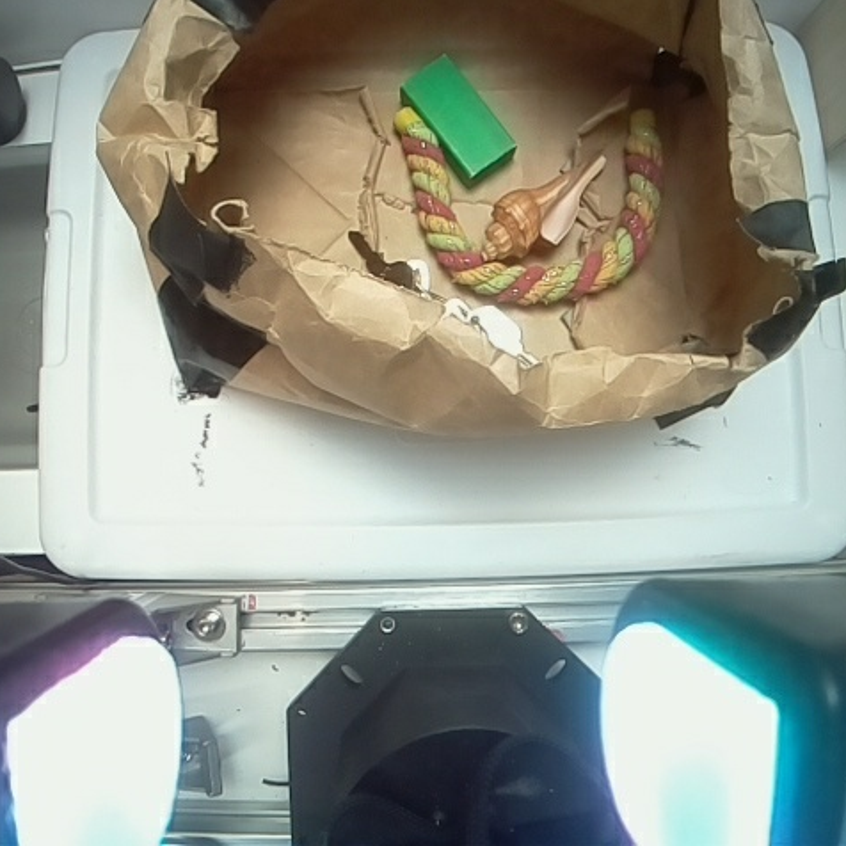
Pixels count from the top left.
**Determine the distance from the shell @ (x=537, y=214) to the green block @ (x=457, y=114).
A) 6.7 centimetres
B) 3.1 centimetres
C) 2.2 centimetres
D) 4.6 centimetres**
A)

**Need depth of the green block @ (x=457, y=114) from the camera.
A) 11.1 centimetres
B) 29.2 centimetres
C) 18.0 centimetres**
B)

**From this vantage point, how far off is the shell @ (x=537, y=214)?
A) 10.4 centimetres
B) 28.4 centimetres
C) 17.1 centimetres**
B)

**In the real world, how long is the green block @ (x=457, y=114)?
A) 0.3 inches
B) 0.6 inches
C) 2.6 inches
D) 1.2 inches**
C)

